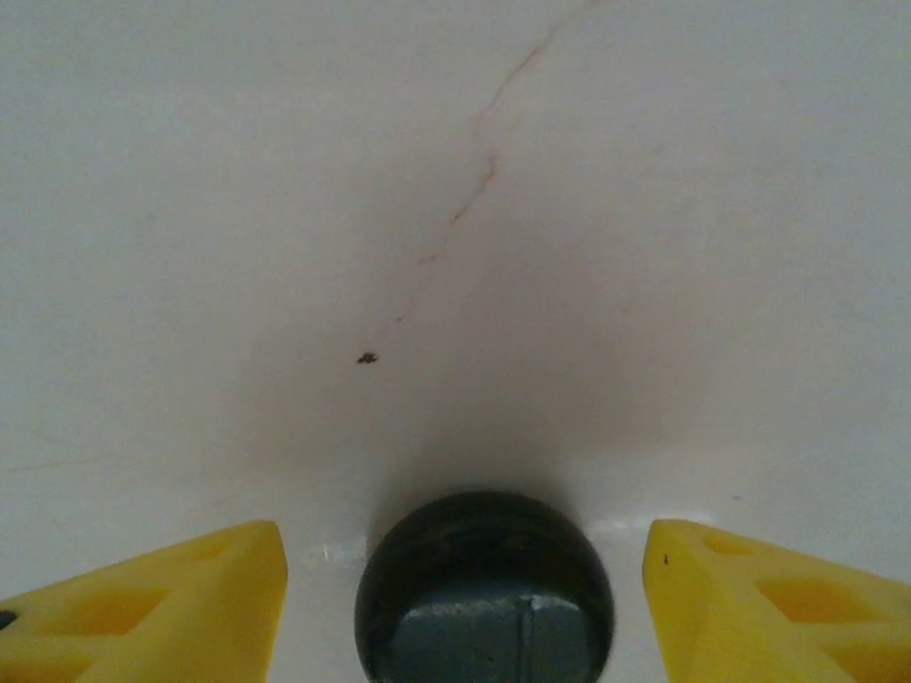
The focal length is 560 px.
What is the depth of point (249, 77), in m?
0.094
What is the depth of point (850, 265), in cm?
10.7
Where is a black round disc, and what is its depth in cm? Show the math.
Position in the image: (486, 589)
Edges: (360, 587), (608, 587)
Size in pixels = 608 − 360 = 248 px
Real size ≈ 4.6 cm
Depth = focal length × real size ÷ size in pixels = 560 × 4.6 ÷ 248 = 10.4 cm
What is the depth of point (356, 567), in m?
0.116
